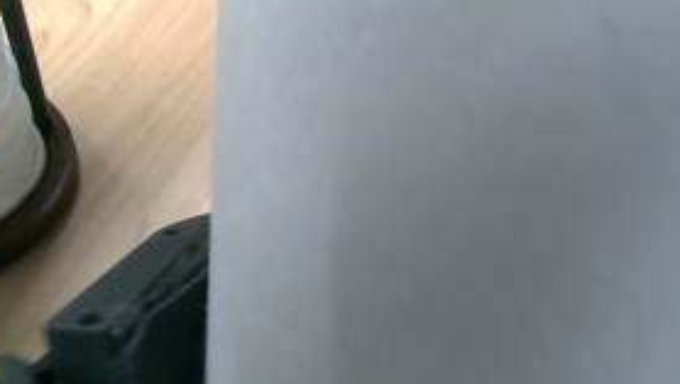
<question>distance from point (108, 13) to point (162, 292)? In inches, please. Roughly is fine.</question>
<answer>Best guess: 10 inches.</answer>
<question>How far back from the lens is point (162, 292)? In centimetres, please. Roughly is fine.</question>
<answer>Roughly 7 centimetres.</answer>
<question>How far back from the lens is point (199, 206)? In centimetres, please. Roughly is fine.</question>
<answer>Around 22 centimetres.</answer>
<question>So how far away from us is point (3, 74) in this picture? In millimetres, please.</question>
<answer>It's about 177 millimetres away.</answer>
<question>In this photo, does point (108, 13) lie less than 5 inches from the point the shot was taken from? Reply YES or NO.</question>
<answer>NO.</answer>
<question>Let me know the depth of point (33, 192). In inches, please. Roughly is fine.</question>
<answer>I'd estimate 8 inches.</answer>
